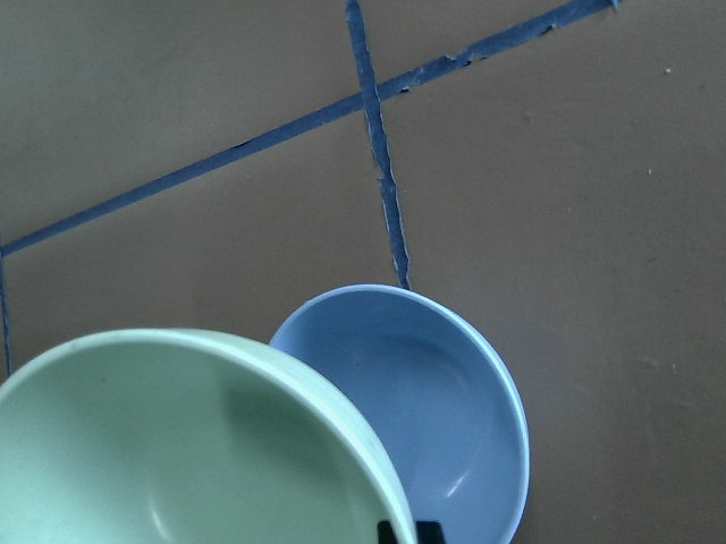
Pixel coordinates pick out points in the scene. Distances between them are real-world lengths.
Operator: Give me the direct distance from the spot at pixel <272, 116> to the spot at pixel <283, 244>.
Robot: 82 mm
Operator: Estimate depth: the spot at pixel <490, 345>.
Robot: 263 mm
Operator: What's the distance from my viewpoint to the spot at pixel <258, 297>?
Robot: 341 mm
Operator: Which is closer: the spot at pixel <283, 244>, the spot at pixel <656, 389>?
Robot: The spot at pixel <656, 389>
